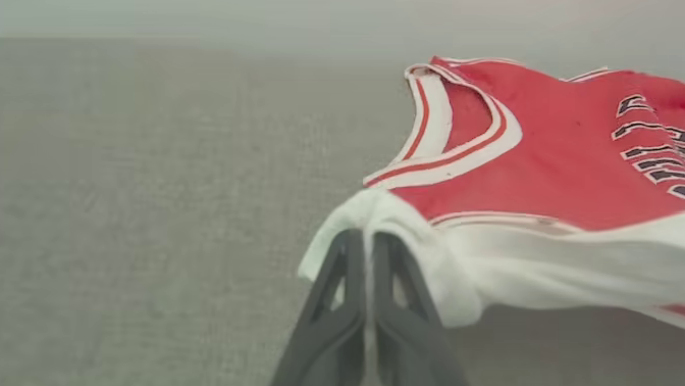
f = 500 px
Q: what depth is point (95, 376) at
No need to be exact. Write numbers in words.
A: Eighteen centimetres.
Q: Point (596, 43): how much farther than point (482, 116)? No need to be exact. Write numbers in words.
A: Sixteen centimetres.
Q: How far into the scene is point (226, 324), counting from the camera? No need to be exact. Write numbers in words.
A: Twenty centimetres.
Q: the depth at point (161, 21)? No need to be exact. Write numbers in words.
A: Fifty-two centimetres.
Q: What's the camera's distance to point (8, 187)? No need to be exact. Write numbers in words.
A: Twenty-five centimetres.
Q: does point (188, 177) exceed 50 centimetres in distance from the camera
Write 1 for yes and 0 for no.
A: 0
